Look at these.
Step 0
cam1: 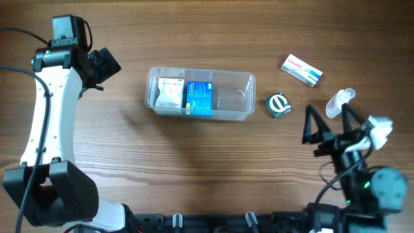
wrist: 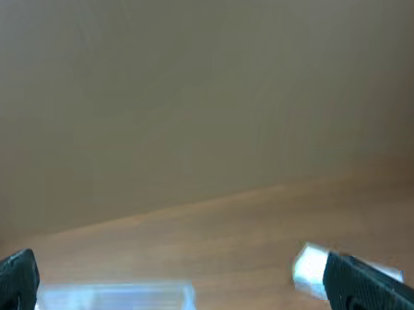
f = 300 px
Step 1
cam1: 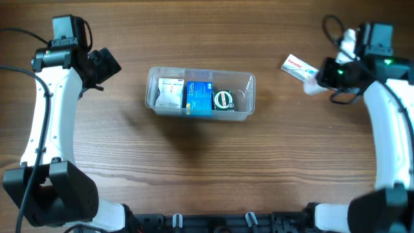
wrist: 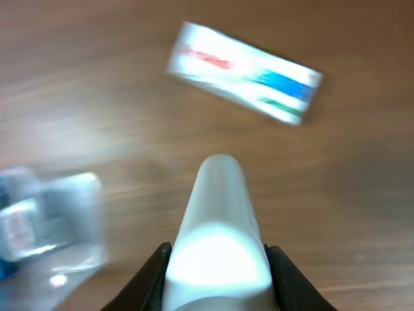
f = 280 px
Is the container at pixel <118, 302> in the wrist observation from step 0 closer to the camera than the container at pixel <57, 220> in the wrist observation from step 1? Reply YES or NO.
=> NO.
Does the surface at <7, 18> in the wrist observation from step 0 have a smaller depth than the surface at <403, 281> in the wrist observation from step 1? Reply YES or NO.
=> NO.
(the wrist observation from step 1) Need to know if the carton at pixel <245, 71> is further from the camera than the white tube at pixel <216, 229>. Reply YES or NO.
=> YES.
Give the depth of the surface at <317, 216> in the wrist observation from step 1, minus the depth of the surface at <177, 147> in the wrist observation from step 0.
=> -401 millimeters.
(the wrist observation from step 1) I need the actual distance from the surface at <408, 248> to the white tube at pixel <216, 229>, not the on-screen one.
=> 265 millimeters.
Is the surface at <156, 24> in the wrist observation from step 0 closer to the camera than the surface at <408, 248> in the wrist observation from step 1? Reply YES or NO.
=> NO.
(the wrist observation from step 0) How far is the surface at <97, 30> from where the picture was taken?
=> 562 millimeters.
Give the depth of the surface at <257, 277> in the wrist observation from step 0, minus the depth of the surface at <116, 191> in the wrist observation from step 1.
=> 152 millimeters.
